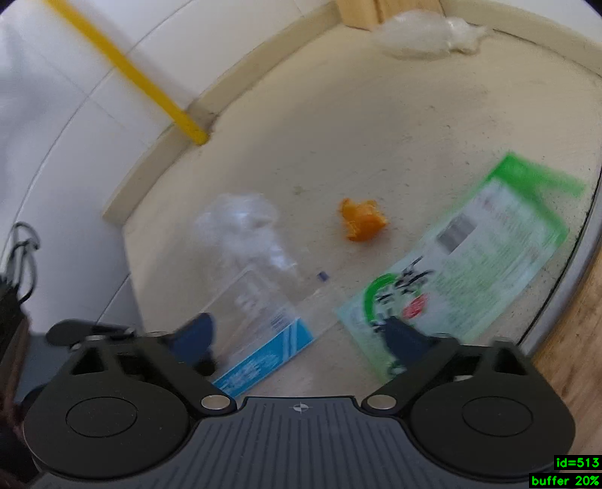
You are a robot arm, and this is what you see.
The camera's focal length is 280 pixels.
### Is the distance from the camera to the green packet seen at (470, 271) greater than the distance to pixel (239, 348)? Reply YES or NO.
NO

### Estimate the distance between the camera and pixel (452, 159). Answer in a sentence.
The picture puts pixel (452, 159) at a depth of 20.3 centimetres.

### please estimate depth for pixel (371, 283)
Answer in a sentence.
In camera coordinates, pixel (371, 283) has a depth of 19.6 centimetres.

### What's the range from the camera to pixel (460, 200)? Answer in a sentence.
From the look of it, pixel (460, 200) is 18.8 centimetres from the camera.

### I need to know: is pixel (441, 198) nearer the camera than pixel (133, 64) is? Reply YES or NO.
YES

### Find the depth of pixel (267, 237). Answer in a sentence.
Pixel (267, 237) sits 25.6 centimetres from the camera.

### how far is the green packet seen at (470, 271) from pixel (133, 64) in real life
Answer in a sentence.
Taking depth into account, pixel (133, 64) and the green packet seen at (470, 271) are 44.6 centimetres apart.

